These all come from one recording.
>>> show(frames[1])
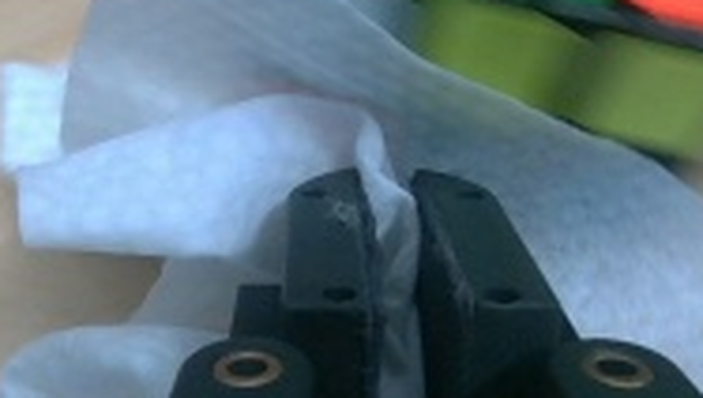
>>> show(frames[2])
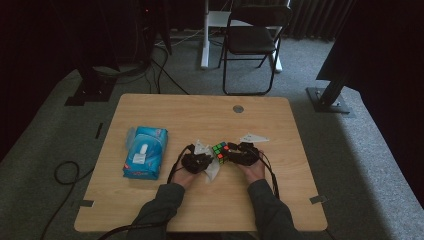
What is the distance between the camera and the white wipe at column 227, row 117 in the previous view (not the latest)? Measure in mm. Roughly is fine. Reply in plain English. The estimated depth of the white wipe at column 227, row 117 in the previous view (not the latest) from the camera is 99 millimeters.
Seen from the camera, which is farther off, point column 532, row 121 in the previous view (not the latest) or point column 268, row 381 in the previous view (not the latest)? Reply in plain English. In terms of distance to the camera, between point column 532, row 121 in the previous view (not the latest) and point column 268, row 381 in the previous view (not the latest) the larger belongs to point column 532, row 121 in the previous view (not the latest).
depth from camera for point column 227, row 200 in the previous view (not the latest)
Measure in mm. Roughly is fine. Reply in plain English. Point column 227, row 200 in the previous view (not the latest) lies at roughly 97 millimeters from the camera.
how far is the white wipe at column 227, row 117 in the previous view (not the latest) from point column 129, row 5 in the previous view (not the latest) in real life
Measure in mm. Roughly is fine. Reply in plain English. The segment joining point column 129, row 5 in the previous view (not the latest) and the white wipe at column 227, row 117 in the previous view (not the latest) has a length of 20 millimeters.
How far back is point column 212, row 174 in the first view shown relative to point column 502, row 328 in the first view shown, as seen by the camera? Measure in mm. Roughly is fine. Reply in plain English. The extra depth of point column 212, row 174 in the first view shown over point column 502, row 328 in the first view shown is 26 millimeters.
